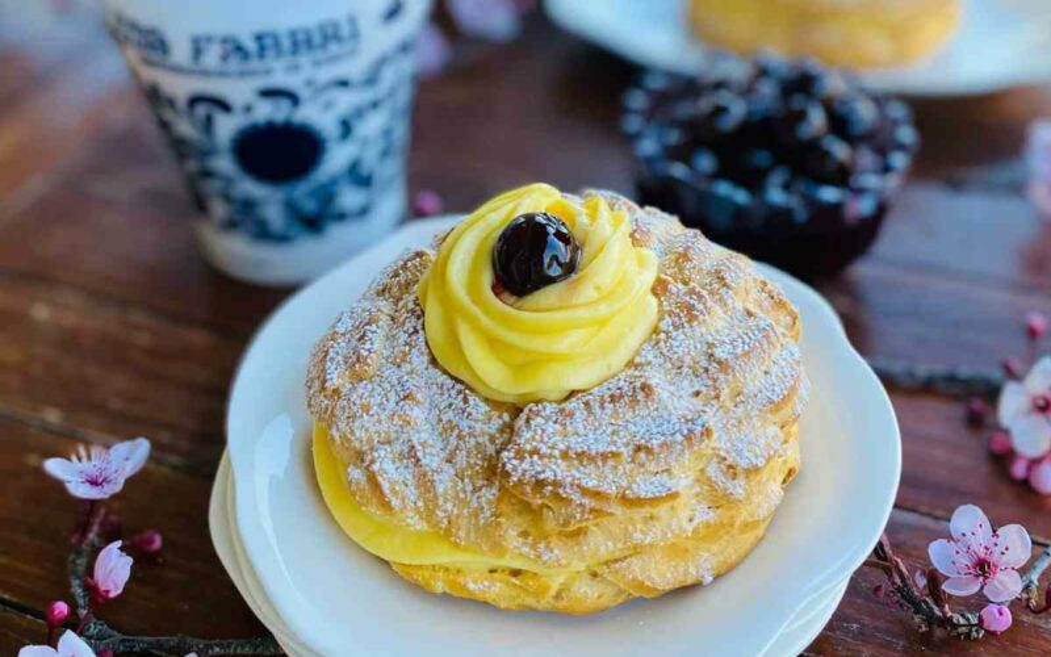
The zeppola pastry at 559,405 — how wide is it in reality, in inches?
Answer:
4.0 inches, roughly.
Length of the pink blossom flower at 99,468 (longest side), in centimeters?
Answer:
I'd guess 2.2 centimeters.
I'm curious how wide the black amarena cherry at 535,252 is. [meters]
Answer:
About 0.018 meters, judging by the image.
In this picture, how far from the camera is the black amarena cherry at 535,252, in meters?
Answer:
Approximately 0.345 meters.
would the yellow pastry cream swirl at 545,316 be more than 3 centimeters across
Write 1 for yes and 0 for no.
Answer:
1
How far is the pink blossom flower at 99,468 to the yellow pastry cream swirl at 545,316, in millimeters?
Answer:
Around 110 millimeters, point to point.
